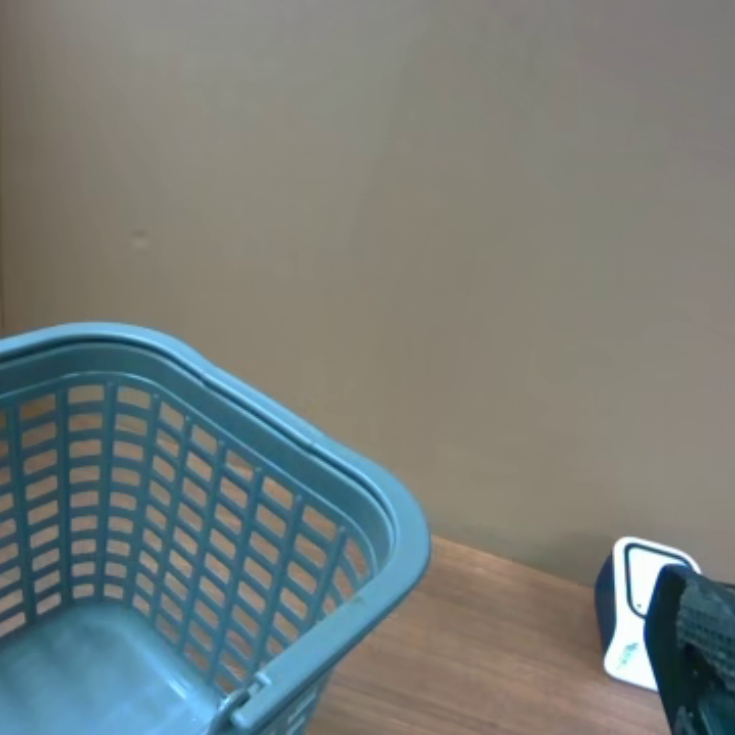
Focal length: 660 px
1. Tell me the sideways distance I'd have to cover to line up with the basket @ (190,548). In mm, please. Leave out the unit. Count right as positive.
-99
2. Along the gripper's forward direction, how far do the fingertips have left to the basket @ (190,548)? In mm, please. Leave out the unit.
331
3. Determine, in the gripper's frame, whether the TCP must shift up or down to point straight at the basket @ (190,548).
down
